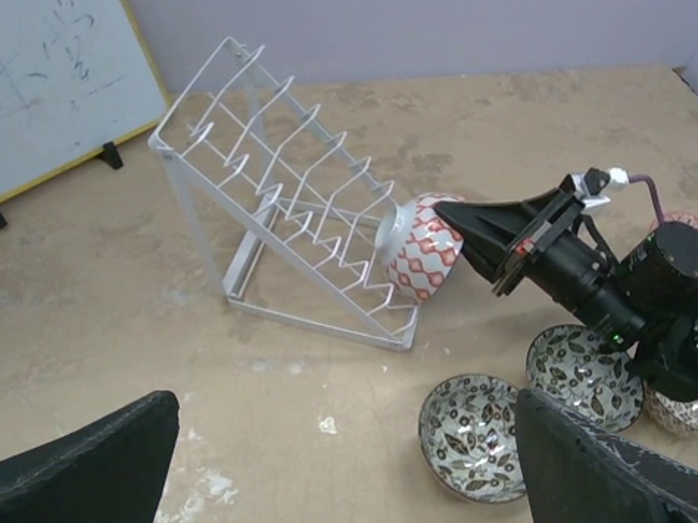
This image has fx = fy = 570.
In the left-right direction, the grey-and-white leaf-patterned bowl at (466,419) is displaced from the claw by 9cm to the right.
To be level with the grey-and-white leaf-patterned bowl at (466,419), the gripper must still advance 21cm.
